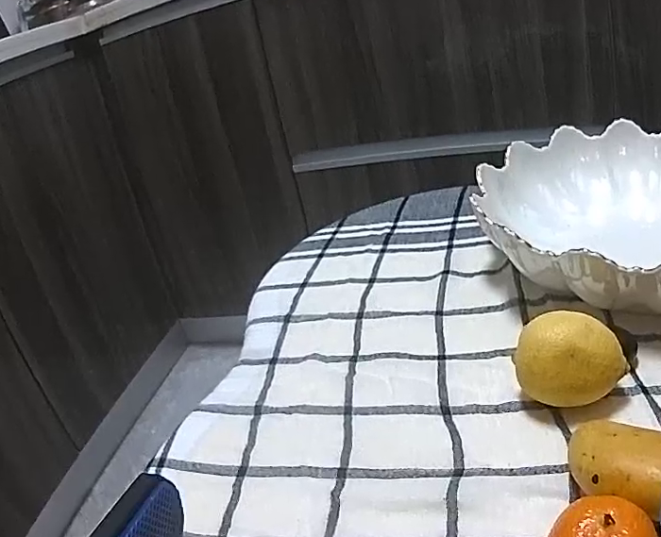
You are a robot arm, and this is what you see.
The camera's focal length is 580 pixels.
The point at x=204, y=179 lies at roughly 1151 millimeters from the camera.
Comparing the point at x=361, y=459 and the point at x=327, y=48, the more distant object is the point at x=327, y=48.
Along the camera's viewing axis, the point at x=338, y=172 is 1070 millimeters out.
The vector from the point at x=390, y=194 to the point at x=338, y=172 has a length of 105 millimeters.
The point at x=55, y=109 appears at a camera distance of 994 millimeters.
The distance from the point at x=204, y=179 to the point at x=361, y=459 is 926 millimeters.
